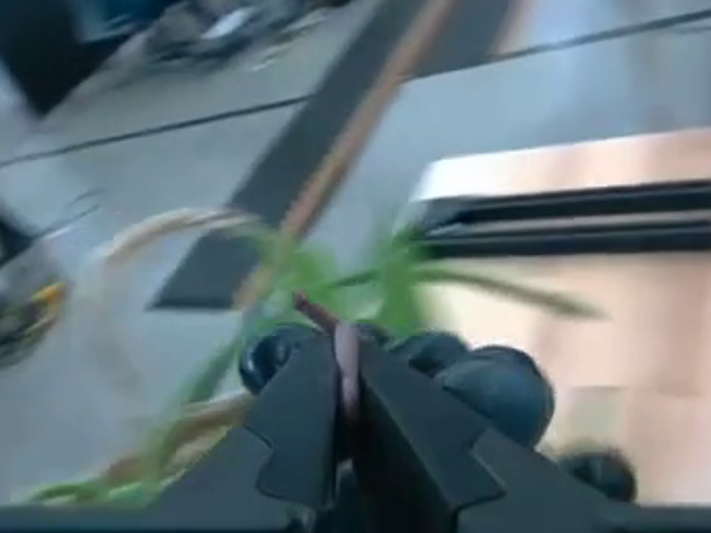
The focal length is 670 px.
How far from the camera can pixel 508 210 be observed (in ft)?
2.52

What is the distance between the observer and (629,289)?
24.75 inches

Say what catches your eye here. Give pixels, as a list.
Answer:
- grapes [500,386]

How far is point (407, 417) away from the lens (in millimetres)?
77

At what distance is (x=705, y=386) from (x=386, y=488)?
51.4 centimetres

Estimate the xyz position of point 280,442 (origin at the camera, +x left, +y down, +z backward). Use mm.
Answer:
(8, 18, -69)

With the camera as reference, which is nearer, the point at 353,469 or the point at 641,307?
the point at 353,469

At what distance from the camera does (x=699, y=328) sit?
568mm

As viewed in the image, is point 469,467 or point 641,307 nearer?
point 469,467

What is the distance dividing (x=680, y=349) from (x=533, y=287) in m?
0.15

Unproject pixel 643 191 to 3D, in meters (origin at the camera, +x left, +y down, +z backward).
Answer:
(-0.283, -0.075, -0.698)

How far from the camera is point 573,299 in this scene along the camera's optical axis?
0.65m

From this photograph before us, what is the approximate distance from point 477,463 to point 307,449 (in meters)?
0.02

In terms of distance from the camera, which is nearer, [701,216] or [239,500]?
[239,500]

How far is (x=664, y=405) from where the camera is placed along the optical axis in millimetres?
526

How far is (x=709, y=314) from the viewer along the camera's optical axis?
22.61 inches

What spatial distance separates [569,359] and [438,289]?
0.576 ft

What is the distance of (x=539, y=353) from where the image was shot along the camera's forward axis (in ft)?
2.00
